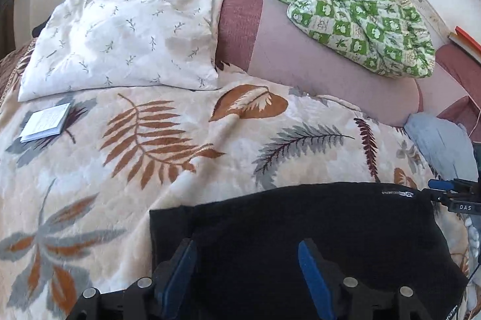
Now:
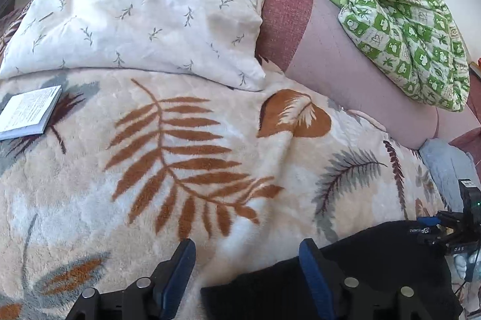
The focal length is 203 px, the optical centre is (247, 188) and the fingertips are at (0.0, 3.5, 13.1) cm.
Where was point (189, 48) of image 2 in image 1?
[156, 66]
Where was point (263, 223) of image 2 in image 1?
[199, 172]
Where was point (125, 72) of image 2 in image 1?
[113, 89]
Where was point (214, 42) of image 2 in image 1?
[174, 58]
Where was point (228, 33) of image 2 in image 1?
[184, 49]
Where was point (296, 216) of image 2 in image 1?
[235, 172]
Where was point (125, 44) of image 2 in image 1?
[111, 69]
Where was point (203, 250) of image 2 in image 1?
[155, 190]
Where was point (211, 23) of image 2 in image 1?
[169, 45]
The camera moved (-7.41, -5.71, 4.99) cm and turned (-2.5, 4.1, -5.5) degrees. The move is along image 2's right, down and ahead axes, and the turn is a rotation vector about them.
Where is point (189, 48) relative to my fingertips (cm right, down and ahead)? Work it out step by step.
Same point in image 1: (156, 66)
Lens distortion: too large to triangulate
Depth by eye: about 18.0 cm
Right of the camera: about -6.5 cm
Down from the camera: about -15.8 cm
Offset = (right, down, depth) - fingertips = (-6.5, -15.8, 18.0) - (0.0, 3.5, 13.1) = (-6.5, -19.3, 4.9) cm
Would the fingertips close on that exact spot? no
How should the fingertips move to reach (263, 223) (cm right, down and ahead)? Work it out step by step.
Same point in image 1: (199, 172)
Lens distortion: small
With the camera's turn undone = (199, 172) rotated by (2.5, -4.1, 5.5) degrees = (185, 157)
Parallax in x = 185 - 263 = -78 px
Pixels from centre = 185 - 247 = -62 px
Depth = (focal length * move right - pixels from centre * move ahead) / parallax = (203 * (-7.41) - (-62) * 4.99) / (-78) = (-1504.23 - (-309.38)) / (-78) = -1194.85 / (-78) = 15.3 cm
Right of the camera = (x - centre x) * depth / focal length = (263 - 247) * 15.3 / 203 = 1.2 cm
Down from the camera = (y - centre y) * depth / focal length = (223 - 188) * 15.3 / 203 = 2.6 cm
Offset = (right, down, depth) - fingertips = (1.2, 2.6, 15.3) - (0.0, 3.5, 13.1) = (1.2, -0.9, 2.2) cm
Would the fingertips close on that exact spot? no
